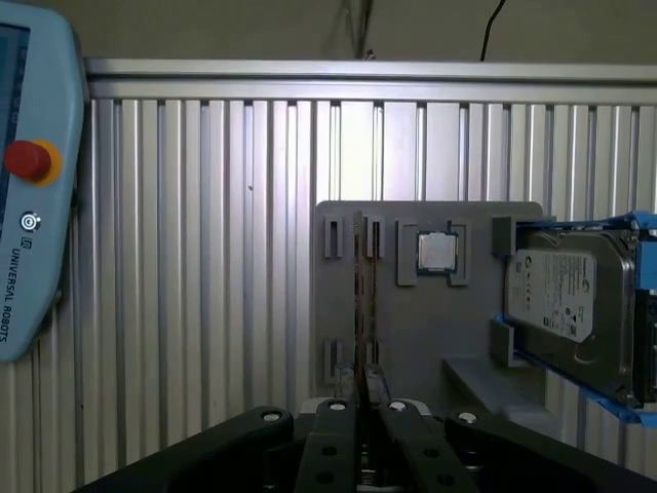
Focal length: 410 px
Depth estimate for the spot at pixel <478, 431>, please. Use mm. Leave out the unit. 106
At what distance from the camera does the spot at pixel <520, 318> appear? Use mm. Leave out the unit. 337
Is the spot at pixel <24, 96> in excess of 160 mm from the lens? yes
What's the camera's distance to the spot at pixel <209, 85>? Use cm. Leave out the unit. 36.7
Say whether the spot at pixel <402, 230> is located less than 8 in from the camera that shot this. no
